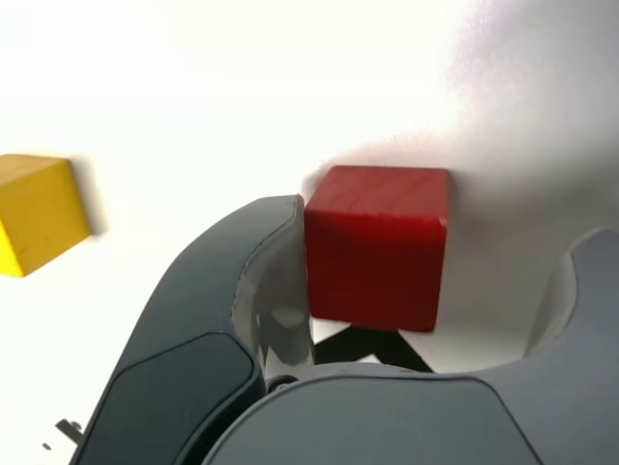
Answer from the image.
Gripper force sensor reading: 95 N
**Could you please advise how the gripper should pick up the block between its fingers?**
Close gently on opposite flat sides.

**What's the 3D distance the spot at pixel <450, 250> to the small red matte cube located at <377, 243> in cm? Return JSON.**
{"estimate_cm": 5.5}

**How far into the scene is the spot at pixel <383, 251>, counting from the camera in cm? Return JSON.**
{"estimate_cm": 11.4}

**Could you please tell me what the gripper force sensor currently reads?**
The gripper force sensor reads 95 N.

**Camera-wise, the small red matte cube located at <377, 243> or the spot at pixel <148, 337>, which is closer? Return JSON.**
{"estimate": "spot at pixel <148, 337>"}

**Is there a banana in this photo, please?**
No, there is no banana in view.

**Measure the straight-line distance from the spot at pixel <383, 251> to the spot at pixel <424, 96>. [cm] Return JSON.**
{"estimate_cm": 5.6}

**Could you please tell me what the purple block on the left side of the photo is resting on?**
That block is yellow, on a white surface.

